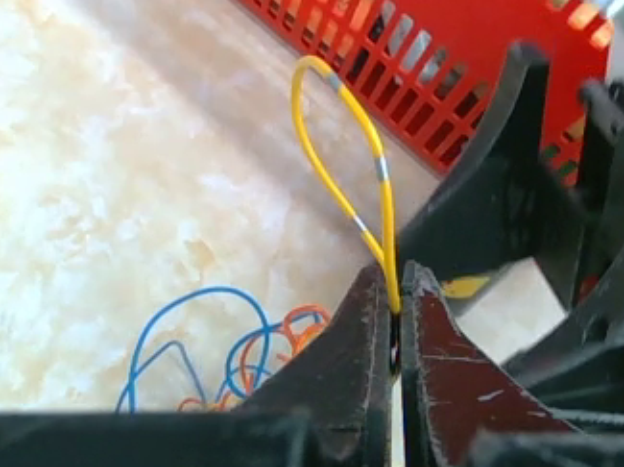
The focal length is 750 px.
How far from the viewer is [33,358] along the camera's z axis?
0.414 meters

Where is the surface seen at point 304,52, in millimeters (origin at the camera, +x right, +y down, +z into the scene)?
(-5, -133, 551)

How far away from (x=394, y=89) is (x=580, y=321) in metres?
0.327

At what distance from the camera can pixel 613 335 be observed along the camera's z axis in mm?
213

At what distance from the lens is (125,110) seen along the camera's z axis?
498 mm

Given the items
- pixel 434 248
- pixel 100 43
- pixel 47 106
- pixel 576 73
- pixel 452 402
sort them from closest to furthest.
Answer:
pixel 452 402, pixel 434 248, pixel 576 73, pixel 47 106, pixel 100 43

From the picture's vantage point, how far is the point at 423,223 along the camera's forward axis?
308 mm

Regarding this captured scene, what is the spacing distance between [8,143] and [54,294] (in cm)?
10.1

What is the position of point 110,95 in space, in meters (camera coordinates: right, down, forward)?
(-0.130, -0.091, 0.500)

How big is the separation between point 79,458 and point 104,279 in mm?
423

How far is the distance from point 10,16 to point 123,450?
1.730 ft

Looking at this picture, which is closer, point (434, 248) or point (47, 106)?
point (434, 248)

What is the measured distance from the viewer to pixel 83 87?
0.496 meters

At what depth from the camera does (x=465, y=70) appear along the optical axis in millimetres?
462

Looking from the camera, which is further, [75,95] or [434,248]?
[75,95]

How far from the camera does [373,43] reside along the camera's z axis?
0.496 m

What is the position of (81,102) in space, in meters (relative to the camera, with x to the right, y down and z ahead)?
(-0.145, -0.084, 0.491)

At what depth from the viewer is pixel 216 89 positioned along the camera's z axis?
0.528m

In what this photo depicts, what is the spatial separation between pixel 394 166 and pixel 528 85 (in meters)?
0.268

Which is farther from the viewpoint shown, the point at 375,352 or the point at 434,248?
the point at 434,248

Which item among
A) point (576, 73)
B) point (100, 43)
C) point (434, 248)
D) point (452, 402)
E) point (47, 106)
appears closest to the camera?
point (452, 402)

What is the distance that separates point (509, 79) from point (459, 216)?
0.060 meters

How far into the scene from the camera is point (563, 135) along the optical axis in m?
0.439
